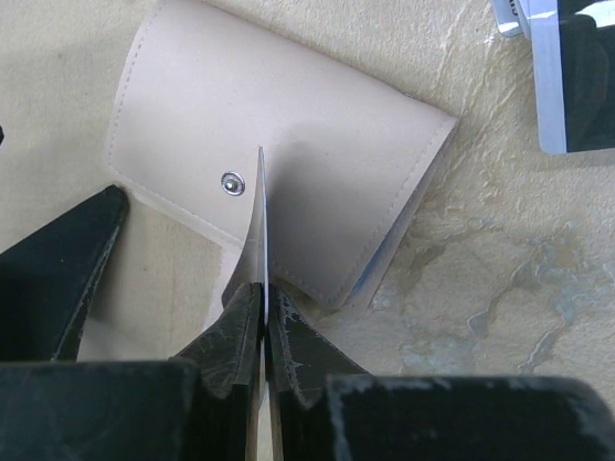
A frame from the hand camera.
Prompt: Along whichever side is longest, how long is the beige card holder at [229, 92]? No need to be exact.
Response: 0.11 m

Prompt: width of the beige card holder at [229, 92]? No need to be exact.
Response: 0.08 m

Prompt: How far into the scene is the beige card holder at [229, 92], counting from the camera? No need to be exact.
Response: 0.16 m

